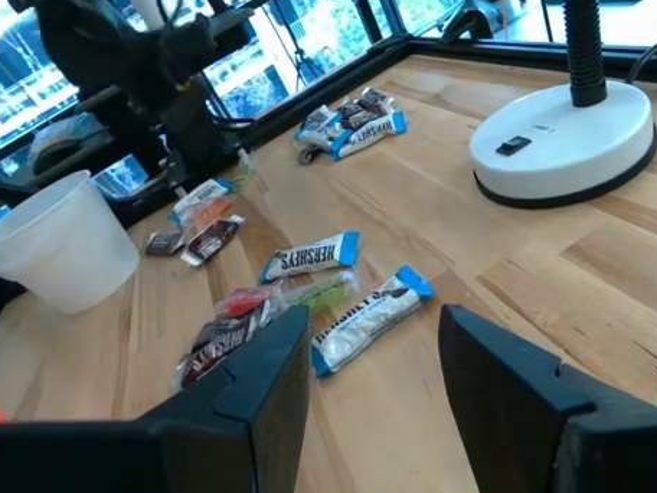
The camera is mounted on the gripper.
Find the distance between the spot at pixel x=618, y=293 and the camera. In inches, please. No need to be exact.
10
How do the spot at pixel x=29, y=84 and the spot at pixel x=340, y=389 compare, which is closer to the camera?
spot at pixel x=340, y=389
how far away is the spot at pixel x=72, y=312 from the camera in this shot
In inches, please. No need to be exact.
22
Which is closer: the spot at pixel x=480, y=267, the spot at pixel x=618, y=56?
spot at pixel x=480, y=267
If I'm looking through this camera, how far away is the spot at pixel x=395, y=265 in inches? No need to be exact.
14
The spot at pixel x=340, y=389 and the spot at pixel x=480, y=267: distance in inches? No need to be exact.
5
